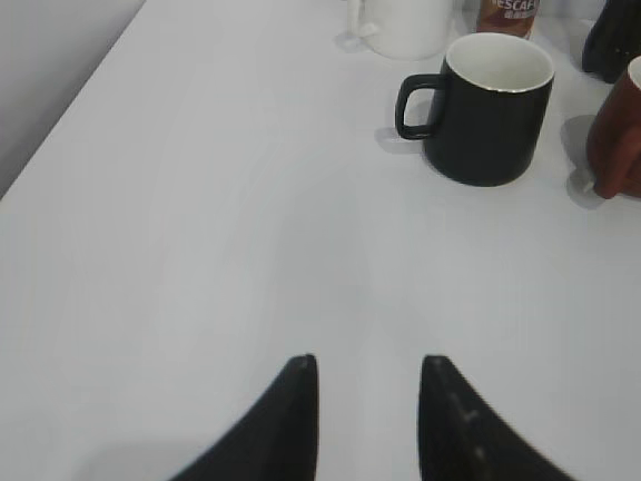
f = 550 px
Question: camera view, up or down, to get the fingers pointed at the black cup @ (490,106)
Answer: up

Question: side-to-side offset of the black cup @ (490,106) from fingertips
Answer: right by 8.7 centimetres

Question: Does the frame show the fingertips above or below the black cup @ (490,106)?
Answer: below

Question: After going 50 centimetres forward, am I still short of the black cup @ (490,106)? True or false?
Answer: false

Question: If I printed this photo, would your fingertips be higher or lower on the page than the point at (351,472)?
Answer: higher

